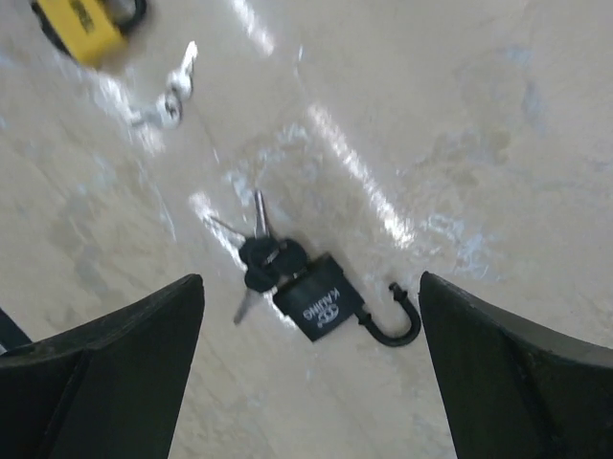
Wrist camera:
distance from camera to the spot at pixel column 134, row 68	11 inches
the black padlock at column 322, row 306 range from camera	11 inches
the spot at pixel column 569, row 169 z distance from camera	11 inches
